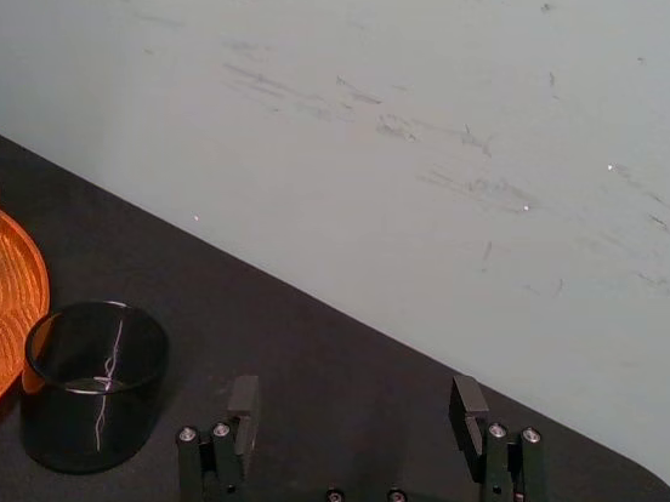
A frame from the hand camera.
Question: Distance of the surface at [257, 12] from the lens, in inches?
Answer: It's roughly 15.1 in from the lens.

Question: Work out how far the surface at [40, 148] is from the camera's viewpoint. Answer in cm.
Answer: That's 49.9 cm.

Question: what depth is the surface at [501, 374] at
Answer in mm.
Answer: Estimated at 424 mm.

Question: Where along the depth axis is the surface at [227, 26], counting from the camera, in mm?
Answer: 394 mm.

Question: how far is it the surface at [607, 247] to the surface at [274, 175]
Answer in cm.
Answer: I get 27.8 cm.

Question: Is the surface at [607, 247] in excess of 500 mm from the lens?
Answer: nope

